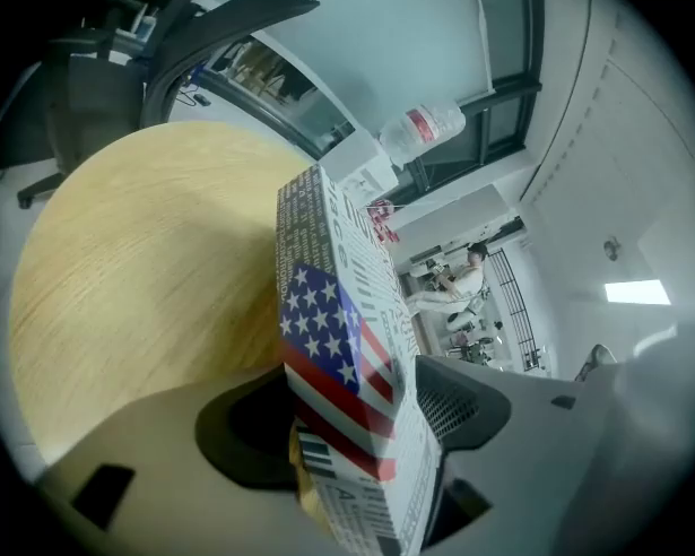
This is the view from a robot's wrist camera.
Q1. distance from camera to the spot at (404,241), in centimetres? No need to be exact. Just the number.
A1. 206

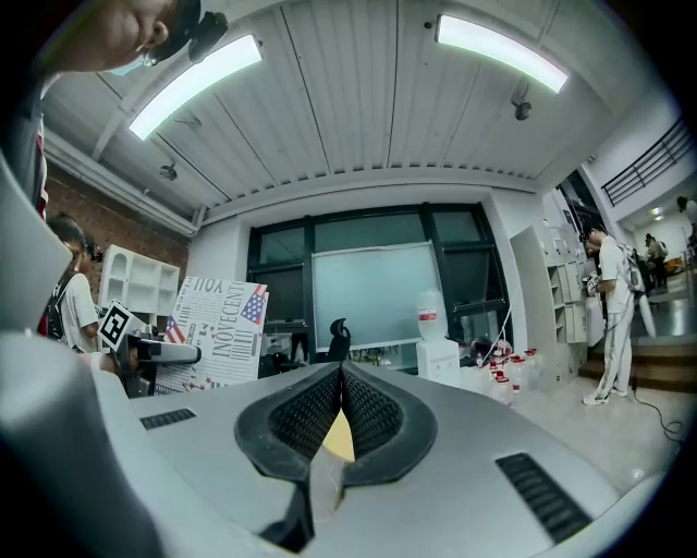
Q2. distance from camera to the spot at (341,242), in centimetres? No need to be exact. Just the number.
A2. 227

